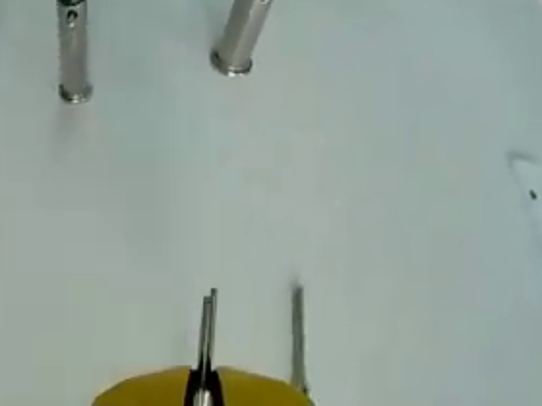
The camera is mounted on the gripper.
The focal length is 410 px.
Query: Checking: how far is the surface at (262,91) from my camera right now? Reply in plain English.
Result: That's 0.241 metres.
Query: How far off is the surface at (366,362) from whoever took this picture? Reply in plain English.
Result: It's roughly 0.186 metres from the lens.
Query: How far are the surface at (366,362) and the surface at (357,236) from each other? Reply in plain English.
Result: I'd say 0.066 metres.
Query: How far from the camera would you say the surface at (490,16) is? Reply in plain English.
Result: 0.485 metres, roughly.
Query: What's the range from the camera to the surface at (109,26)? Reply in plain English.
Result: Approximately 0.226 metres.
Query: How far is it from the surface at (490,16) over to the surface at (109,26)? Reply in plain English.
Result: Just about 0.519 metres.
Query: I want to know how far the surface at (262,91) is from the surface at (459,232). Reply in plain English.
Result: Roughly 0.155 metres.
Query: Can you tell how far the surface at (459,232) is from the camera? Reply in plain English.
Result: Maybe 0.249 metres.
